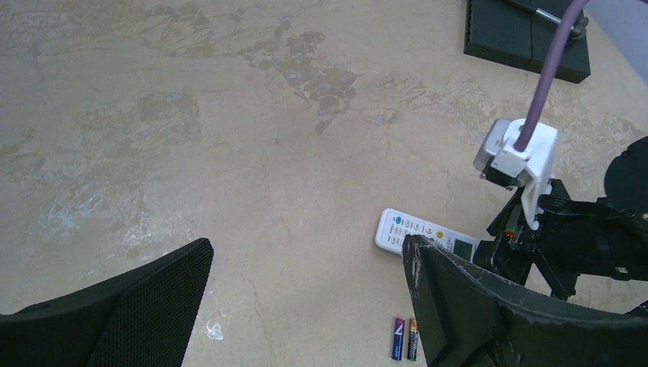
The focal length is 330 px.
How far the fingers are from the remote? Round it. 26 cm
